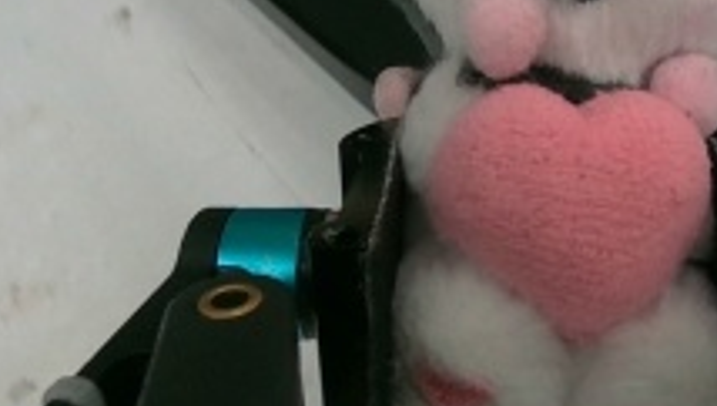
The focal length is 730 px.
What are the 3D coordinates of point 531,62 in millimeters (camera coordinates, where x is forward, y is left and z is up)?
(63, -16, 13)

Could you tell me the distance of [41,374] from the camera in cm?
24.6

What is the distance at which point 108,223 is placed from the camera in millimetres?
263

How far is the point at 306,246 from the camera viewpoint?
8.1cm

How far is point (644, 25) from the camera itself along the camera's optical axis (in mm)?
60

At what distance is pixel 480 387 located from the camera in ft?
0.23

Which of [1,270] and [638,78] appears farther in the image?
[1,270]

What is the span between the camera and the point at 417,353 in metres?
0.08

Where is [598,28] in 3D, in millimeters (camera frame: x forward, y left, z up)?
(61, -21, 15)

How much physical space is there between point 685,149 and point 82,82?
277mm

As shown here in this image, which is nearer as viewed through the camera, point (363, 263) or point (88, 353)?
point (363, 263)

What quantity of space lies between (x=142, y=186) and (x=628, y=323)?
0.22m

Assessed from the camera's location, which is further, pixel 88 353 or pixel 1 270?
pixel 1 270

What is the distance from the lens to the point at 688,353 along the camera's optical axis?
0.07 meters

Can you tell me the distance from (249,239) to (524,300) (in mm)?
32

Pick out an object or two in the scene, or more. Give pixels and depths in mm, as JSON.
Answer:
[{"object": "plush toy", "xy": [574, 31], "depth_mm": 62}]

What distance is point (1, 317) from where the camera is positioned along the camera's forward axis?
261 mm

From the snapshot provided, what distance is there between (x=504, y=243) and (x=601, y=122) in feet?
0.04
